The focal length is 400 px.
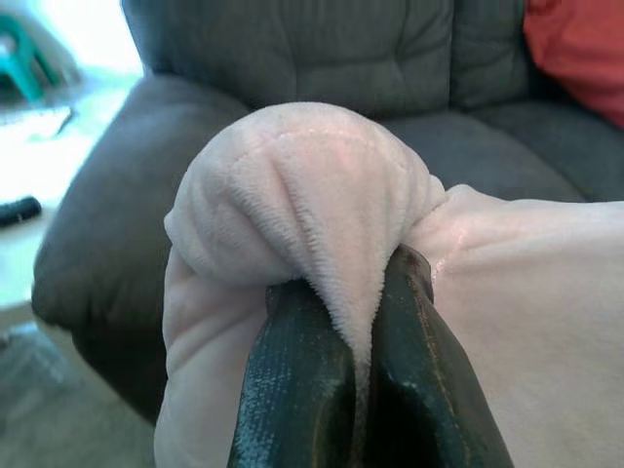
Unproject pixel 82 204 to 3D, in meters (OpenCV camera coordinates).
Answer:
(-0.239, -0.026, 0.400)

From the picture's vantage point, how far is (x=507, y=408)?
0.279ft

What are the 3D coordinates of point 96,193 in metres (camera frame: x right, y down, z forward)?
(-0.230, -0.038, 0.410)

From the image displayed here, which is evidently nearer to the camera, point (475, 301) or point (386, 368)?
point (386, 368)

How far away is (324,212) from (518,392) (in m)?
0.063

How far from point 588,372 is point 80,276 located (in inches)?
14.43

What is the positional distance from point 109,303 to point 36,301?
0.224 feet

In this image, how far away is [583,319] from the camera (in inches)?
3.75

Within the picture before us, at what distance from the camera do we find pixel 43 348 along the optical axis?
963 millimetres

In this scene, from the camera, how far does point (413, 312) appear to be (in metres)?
0.062

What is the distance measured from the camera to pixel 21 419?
0.839 metres

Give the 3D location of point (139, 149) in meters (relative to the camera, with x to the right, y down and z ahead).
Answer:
(-0.216, -0.098, 0.481)

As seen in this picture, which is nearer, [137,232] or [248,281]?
[248,281]

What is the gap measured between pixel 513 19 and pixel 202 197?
101.6 centimetres

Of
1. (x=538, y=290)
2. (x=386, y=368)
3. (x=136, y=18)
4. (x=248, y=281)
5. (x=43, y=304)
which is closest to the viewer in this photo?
(x=386, y=368)

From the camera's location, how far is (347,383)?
0.056 m

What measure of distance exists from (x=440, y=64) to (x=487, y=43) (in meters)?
0.115

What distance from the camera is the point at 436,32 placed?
85.5cm

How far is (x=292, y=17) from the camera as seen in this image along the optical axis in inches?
30.73

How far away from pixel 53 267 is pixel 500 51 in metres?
0.950

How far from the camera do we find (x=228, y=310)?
107 millimetres

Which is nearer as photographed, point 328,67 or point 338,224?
point 338,224

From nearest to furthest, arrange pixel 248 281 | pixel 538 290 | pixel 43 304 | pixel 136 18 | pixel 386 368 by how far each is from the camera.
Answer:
pixel 386 368 → pixel 248 281 → pixel 538 290 → pixel 43 304 → pixel 136 18
